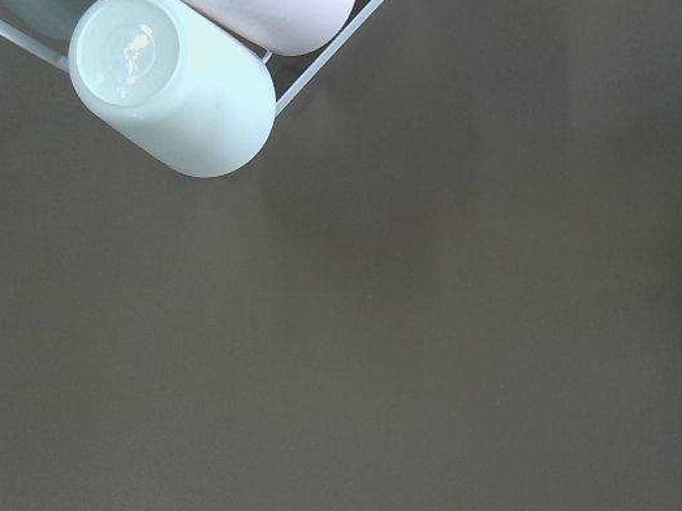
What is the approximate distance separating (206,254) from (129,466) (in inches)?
5.98

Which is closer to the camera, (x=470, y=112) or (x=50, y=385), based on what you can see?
(x=470, y=112)

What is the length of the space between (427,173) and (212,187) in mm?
143

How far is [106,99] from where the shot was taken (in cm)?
24.0

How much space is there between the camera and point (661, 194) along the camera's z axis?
36.6cm

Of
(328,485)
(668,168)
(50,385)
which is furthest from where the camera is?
(50,385)

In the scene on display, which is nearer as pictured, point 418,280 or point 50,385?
point 418,280

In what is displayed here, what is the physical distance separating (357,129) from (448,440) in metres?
0.208

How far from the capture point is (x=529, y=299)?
0.378 m

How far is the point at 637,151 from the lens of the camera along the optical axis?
0.368 meters

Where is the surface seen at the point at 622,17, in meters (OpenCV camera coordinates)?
(0.176, -0.149, 0.368)

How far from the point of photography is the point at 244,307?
404 millimetres

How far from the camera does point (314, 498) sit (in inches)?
15.70

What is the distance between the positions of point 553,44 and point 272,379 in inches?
11.05

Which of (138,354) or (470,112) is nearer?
(470,112)

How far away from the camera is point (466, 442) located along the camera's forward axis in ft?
1.262

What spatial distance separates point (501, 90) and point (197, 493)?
1.083ft

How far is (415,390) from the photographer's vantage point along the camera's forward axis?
389 mm

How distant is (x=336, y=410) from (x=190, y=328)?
0.364 feet

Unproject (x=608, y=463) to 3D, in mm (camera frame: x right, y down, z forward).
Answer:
(166, 129, 373)

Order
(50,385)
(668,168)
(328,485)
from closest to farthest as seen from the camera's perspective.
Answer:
(668,168), (328,485), (50,385)

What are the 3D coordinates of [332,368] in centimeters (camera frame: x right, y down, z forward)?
(-0.5, 7.4, 39.6)

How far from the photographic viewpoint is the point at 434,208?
38.6 cm
